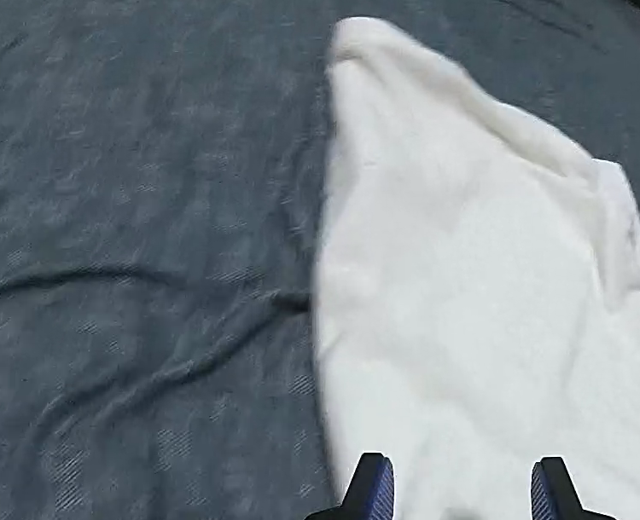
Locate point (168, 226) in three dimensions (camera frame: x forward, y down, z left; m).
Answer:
(0.219, -0.015, 0.065)

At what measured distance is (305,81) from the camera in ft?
0.967

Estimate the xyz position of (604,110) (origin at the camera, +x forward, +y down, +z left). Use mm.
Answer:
(457, -160, -274)

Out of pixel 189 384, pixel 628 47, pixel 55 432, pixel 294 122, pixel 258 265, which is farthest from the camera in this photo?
pixel 628 47

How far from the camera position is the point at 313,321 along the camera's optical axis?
0.714 ft

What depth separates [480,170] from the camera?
0.296 metres

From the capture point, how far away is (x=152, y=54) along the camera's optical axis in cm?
26.5

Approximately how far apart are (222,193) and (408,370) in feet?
0.374

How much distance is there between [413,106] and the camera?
11.21 inches

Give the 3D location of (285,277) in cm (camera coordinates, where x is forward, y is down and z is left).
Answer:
(22.4, 0.7, 1.5)

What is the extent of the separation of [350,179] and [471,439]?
0.133 meters

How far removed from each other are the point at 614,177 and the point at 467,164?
0.419ft

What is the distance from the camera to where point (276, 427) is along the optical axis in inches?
7.41

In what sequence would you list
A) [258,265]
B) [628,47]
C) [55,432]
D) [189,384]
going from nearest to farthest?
1. [55,432]
2. [189,384]
3. [258,265]
4. [628,47]

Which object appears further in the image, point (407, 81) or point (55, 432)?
point (407, 81)

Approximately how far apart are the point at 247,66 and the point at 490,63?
0.753 feet

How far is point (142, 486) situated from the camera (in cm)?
15.2

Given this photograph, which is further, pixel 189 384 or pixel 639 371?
pixel 639 371

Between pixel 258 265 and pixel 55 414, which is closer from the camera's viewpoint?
pixel 55 414

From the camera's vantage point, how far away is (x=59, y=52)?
0.244 m

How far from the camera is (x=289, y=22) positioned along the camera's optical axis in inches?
12.78

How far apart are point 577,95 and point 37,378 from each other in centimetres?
48.9

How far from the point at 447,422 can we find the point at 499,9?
47.9 centimetres
